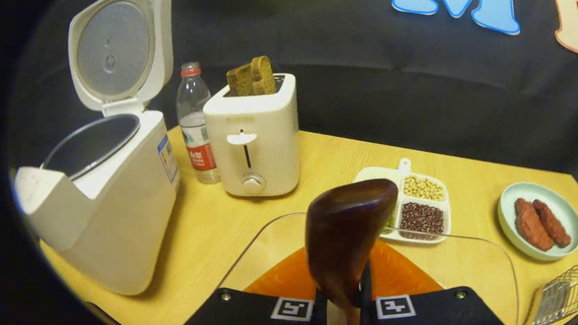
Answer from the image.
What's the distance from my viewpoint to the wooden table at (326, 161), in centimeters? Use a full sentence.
From the viewpoint of this photo, the wooden table at (326, 161) is 41.5 centimeters away.

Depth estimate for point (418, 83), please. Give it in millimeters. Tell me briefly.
Looking through the camera, point (418, 83) is about 417 millimeters away.

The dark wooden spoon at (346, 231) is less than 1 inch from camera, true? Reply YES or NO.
NO

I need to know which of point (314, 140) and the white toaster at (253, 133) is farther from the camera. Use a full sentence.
Of point (314, 140) and the white toaster at (253, 133), the more distant from the viewpoint is point (314, 140).

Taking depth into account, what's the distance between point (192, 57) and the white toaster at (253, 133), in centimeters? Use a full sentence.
Between point (192, 57) and the white toaster at (253, 133), the distance is 52.7 centimeters.

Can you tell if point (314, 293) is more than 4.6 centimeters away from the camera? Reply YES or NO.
YES

